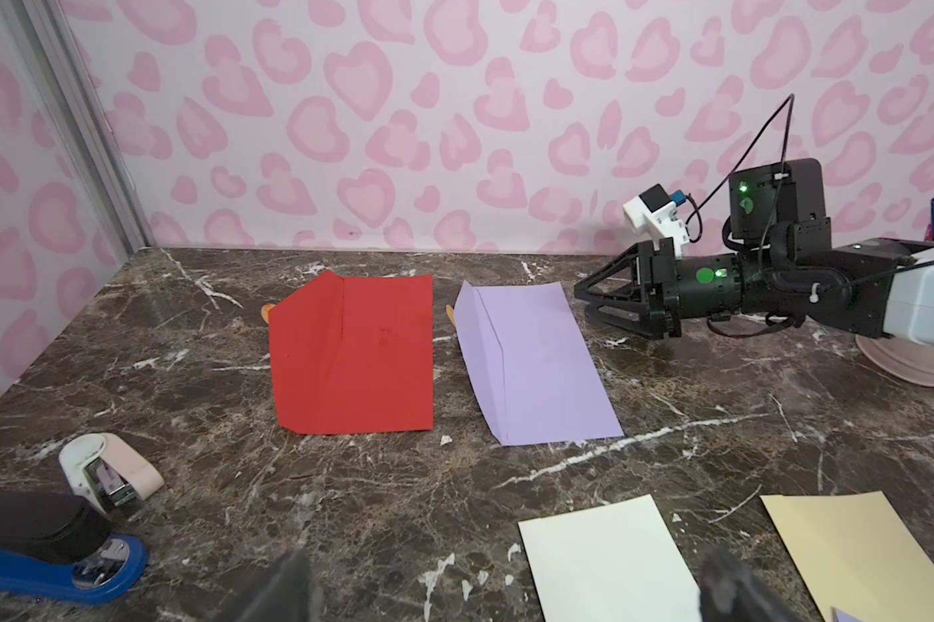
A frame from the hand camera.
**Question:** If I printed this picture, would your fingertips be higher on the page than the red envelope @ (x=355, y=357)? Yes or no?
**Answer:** No.

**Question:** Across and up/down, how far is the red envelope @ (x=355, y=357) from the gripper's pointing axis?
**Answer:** Left by 5.6 inches and down by 5.4 inches.

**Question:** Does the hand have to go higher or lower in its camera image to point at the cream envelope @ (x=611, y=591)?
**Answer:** Down.

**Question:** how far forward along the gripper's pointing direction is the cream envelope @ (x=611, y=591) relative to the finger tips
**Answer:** About 4.9 inches.

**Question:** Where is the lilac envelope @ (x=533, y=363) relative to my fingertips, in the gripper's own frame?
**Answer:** Right by 1.3 inches, down by 6.0 inches and forward by 12.5 inches.

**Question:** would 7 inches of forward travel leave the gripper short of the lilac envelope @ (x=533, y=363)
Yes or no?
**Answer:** Yes.

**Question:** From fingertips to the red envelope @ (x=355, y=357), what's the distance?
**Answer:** About 14.4 inches.

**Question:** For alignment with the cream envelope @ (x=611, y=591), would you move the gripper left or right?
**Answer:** Right.

